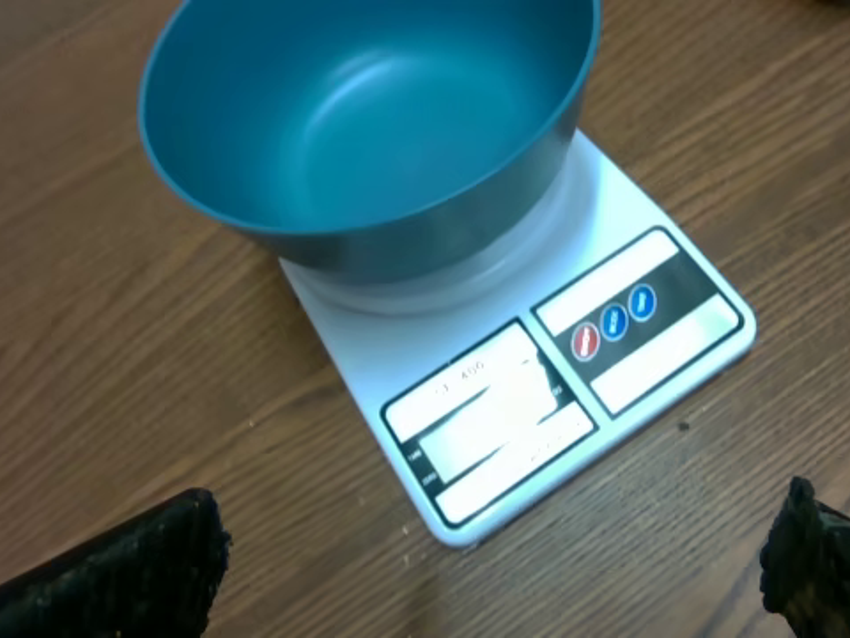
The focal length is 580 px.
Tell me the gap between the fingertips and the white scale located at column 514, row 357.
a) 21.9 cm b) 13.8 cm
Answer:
b
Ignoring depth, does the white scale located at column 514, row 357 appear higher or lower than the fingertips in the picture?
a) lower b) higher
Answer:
b
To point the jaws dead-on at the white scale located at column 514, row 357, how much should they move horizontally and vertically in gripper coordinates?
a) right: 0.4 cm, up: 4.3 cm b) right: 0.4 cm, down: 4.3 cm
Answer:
b
